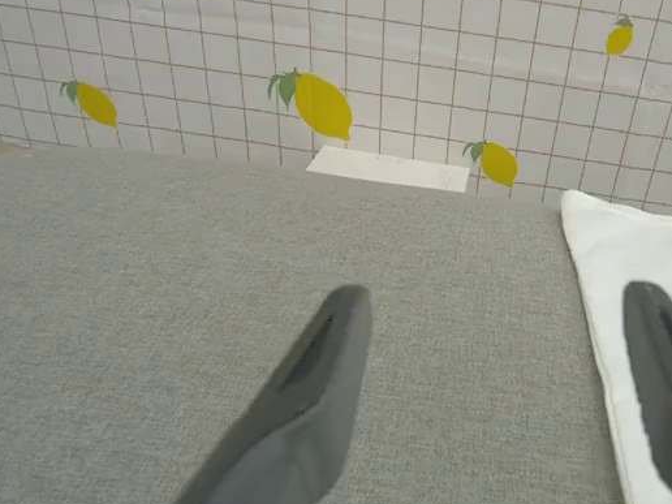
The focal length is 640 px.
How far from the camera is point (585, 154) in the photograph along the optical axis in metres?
0.862

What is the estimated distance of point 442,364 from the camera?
26.9cm

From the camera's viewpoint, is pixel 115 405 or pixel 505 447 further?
pixel 115 405

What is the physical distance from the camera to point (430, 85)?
87.7 cm

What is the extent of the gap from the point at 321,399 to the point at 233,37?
90.1cm

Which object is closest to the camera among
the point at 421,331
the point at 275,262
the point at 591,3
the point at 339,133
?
the point at 421,331

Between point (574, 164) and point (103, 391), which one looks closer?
point (103, 391)

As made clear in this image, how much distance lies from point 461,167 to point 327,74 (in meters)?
0.229

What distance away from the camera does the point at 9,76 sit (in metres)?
1.059

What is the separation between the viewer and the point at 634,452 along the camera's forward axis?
22.1 centimetres

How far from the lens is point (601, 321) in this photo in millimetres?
287

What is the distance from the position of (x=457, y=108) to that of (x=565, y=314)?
0.634 m

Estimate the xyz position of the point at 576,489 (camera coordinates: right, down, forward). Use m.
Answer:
(0.084, 0.084, 0.213)

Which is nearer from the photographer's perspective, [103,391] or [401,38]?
[103,391]

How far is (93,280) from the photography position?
0.335m

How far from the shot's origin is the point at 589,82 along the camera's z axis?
0.810 metres

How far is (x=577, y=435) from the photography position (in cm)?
23.2

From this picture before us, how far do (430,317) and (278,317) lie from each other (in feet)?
0.228

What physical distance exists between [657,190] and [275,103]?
56.9 cm

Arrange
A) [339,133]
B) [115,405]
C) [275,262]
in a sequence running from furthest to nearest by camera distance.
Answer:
[339,133], [275,262], [115,405]

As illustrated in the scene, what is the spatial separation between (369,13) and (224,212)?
0.555 m

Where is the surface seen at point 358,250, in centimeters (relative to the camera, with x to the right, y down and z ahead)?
(1.2, -0.1, 34.8)

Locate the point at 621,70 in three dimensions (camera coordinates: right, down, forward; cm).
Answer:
(37.2, -24.1, 78.8)
